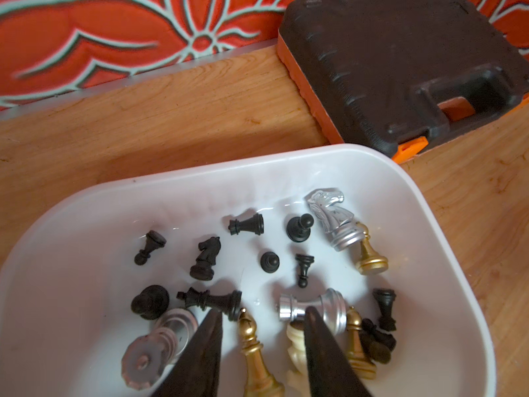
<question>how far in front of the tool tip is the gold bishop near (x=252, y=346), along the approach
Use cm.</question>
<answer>Approx. 2.7 centimetres</answer>
